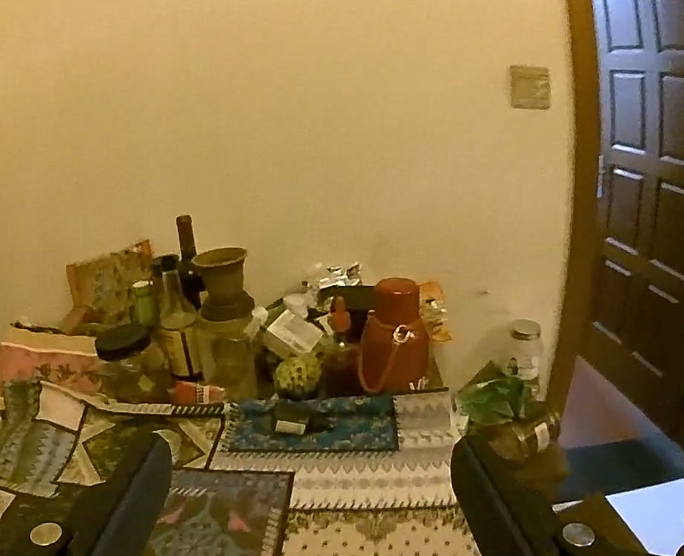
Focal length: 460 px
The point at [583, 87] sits eight hundred one millimetres from the camera.
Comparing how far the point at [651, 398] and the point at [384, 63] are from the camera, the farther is the point at [651, 398].
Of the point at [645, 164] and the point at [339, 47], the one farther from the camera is the point at [645, 164].
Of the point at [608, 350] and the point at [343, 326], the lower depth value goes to the point at [343, 326].
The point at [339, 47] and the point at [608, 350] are one thousand seven hundred eighty-nine millimetres apart.
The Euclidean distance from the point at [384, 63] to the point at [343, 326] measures five hundred thirteen millimetres.
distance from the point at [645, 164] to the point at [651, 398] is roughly nine hundred fifty-two millimetres
